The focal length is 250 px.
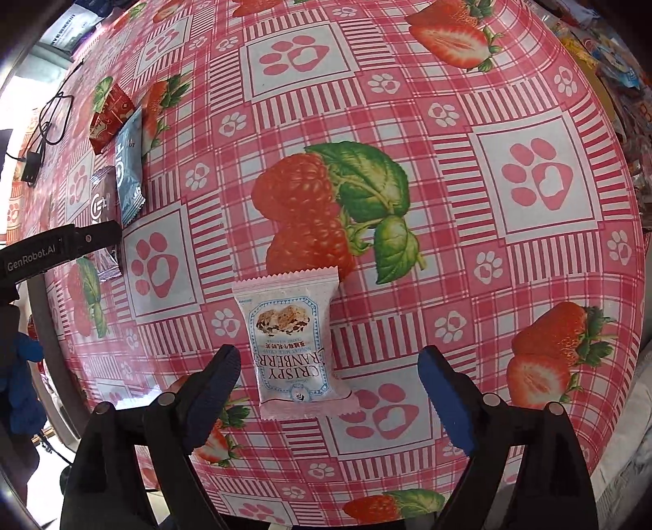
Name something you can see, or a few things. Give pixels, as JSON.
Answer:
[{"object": "white cranberry crisp packet", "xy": [294, 343]}]

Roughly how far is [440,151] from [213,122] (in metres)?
0.149

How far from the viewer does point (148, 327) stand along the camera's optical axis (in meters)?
0.158

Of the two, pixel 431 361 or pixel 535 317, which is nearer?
pixel 431 361

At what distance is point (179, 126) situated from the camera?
138mm

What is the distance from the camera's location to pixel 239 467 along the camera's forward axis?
0.168 m

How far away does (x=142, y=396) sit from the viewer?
0.556 ft

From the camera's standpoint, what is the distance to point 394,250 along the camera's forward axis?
134 millimetres

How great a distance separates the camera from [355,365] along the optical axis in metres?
0.144

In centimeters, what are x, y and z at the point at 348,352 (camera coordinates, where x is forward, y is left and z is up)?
(14.4, -1.2, -4.4)

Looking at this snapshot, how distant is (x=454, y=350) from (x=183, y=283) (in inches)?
7.12

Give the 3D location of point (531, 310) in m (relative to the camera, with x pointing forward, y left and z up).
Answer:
(0.128, -0.138, -0.022)

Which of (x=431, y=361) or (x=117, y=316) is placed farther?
(x=117, y=316)

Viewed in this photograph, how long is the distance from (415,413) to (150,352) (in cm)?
20.8

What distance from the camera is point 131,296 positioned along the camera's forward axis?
15.7 centimetres

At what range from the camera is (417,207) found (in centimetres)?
13.0

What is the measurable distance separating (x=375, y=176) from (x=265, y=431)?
7.40 inches
